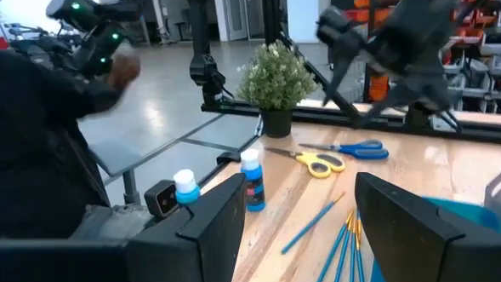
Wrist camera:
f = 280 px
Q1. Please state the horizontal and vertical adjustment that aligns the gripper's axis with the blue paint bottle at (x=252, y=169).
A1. The in-plane displacement from the gripper axis to the blue paint bottle at (x=252, y=169) amounts to 44 millimetres left and 144 millimetres down.

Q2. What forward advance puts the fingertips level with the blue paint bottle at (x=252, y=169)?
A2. 285 millimetres more.

